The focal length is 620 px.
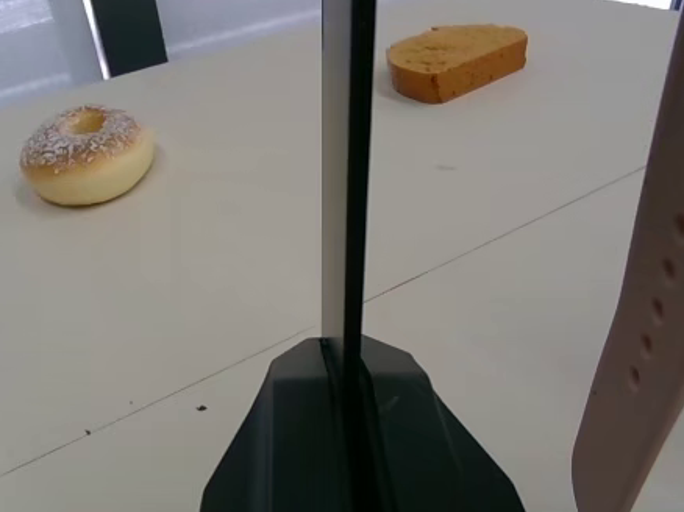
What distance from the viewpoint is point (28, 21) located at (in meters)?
0.62

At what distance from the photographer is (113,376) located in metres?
0.24

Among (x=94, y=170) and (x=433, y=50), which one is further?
(x=433, y=50)

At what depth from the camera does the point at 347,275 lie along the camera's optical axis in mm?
72

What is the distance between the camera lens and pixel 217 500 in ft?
0.21

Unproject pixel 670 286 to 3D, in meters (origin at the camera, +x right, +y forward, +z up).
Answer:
(0.042, 0.081, -0.004)

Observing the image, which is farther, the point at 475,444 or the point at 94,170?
the point at 94,170

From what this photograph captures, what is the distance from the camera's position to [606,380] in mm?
96

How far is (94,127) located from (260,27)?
0.44 meters

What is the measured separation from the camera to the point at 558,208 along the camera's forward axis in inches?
13.19

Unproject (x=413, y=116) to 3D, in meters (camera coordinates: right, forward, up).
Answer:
(0.049, 0.450, 0.098)

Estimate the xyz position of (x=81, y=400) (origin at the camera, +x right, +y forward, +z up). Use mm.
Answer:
(-104, 233, -58)

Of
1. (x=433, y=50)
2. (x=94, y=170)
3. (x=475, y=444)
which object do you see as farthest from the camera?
(x=433, y=50)

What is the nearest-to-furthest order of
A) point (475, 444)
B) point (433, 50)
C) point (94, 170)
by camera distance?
1. point (475, 444)
2. point (94, 170)
3. point (433, 50)

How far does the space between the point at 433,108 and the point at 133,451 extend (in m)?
0.33

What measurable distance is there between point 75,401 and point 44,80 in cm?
53.4

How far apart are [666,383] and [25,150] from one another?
0.37 metres

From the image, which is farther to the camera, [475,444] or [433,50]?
[433,50]

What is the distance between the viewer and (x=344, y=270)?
73 millimetres

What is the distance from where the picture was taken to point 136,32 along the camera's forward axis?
0.67 m

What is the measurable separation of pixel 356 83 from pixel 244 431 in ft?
0.14

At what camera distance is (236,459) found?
6.7cm

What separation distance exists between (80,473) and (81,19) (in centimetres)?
58.8
